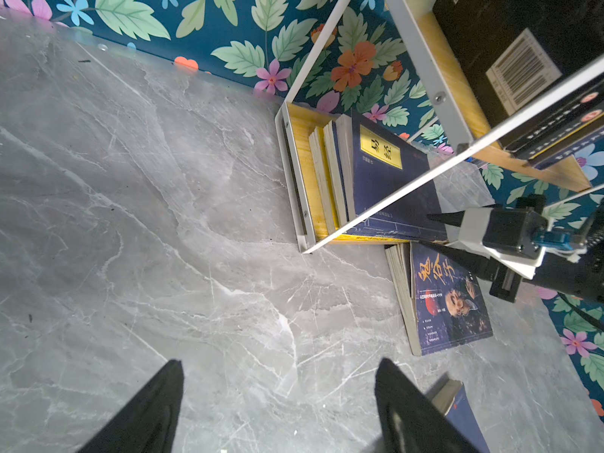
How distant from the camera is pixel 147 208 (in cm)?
24.1

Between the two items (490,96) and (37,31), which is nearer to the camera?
(490,96)

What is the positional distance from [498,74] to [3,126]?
396 millimetres

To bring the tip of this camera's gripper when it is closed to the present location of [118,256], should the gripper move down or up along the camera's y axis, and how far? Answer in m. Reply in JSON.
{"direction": "up", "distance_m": 0.027}

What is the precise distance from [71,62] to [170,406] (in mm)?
347

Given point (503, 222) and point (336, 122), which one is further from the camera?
point (336, 122)

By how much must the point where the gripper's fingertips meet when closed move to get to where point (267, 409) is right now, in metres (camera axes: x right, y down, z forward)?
(-0.024, 0.110, 0.142)

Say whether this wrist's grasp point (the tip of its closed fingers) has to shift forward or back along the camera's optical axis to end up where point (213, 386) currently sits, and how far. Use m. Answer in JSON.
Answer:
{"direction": "forward", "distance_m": 0.124}

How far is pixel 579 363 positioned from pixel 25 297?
104.5cm

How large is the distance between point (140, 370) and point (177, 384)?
15.3cm

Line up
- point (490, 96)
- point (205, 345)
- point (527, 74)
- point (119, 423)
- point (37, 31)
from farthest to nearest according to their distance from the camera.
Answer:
point (37, 31) > point (205, 345) > point (490, 96) > point (527, 74) > point (119, 423)

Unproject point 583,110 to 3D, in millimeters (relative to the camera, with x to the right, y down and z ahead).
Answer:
(161, -63, 162)

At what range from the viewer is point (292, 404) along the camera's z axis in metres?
0.249

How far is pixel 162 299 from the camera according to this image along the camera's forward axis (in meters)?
0.220

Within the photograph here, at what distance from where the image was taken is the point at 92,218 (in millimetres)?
212

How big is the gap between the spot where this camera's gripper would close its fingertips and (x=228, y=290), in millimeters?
176

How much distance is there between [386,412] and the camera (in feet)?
0.289

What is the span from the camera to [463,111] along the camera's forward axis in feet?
0.569

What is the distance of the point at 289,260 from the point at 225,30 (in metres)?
0.299

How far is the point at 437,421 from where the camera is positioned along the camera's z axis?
0.066 m

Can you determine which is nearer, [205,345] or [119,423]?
[119,423]

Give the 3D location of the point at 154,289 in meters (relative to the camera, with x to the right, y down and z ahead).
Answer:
(-0.135, 0.053, 0.219)

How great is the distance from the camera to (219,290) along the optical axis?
0.824 feet

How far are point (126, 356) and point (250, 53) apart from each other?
1.263ft

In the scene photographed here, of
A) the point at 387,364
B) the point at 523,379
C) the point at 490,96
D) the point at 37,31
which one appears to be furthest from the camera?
the point at 523,379

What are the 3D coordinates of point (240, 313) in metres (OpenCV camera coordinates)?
(-0.064, 0.083, 0.254)

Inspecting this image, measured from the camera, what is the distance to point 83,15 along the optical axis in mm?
276
